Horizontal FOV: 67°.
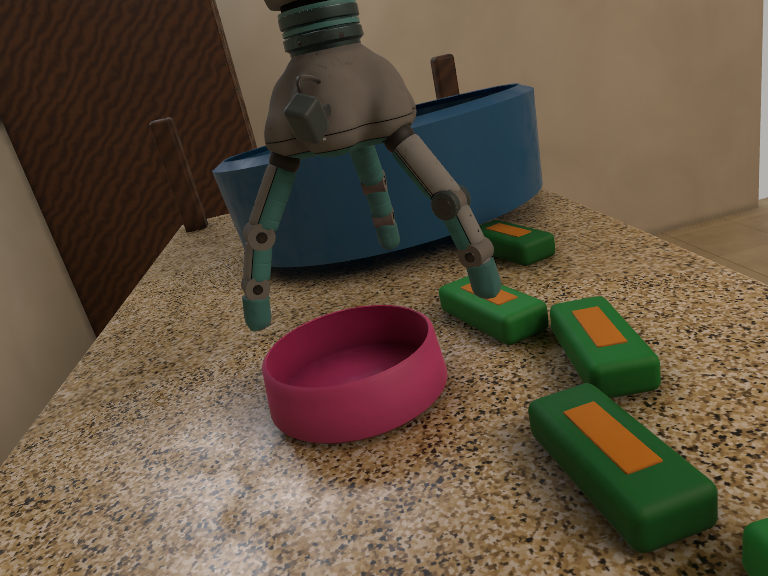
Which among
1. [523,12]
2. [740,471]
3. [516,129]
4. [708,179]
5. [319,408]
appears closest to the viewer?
[740,471]

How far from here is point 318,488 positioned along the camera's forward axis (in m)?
0.43

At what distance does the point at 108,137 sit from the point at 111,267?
1.555ft

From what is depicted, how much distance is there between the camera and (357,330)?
618mm

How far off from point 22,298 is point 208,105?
87.2 cm

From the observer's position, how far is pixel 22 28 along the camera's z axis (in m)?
1.88

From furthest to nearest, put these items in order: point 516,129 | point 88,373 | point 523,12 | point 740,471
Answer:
point 523,12 → point 516,129 → point 88,373 → point 740,471

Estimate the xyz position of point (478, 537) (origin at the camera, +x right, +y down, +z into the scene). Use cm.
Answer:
(5.8, 15.4, 36.0)

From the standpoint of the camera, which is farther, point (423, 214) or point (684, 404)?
point (423, 214)

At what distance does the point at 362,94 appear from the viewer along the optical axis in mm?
412

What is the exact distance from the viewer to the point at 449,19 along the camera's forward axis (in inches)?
91.36

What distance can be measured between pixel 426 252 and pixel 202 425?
44.7cm

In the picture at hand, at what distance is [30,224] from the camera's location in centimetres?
198.1

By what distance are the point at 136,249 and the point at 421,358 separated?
6.357 feet

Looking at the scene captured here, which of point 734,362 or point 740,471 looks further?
point 734,362

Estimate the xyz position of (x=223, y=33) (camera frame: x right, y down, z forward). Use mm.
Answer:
(-582, -922, 2115)

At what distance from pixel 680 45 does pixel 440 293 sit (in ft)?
7.96

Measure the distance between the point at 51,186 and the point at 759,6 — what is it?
292.5 centimetres

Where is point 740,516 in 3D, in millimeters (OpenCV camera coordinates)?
(205, 131, 335)

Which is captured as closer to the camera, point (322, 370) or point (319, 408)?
point (319, 408)

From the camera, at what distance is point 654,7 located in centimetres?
242.2

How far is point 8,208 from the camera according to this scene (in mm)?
1868

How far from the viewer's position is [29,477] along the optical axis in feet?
1.75
